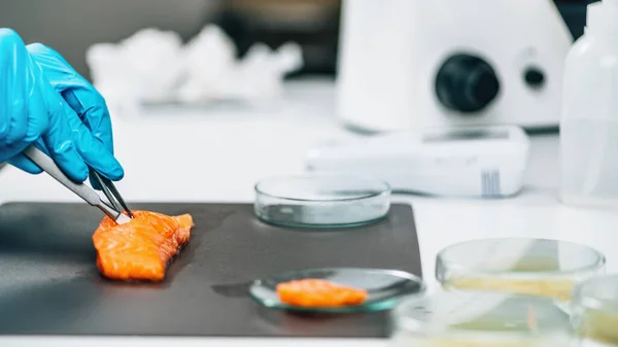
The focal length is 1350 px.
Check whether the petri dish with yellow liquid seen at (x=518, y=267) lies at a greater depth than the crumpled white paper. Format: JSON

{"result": false}

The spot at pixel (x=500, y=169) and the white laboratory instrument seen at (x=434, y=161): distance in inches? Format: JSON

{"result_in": 1.9}

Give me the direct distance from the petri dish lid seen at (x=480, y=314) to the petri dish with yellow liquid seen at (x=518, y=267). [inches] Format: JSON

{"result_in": 2.8}

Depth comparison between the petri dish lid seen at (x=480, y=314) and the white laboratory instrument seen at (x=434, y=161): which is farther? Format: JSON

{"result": "white laboratory instrument"}

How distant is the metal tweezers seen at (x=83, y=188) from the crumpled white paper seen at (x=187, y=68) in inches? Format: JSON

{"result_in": 23.4}

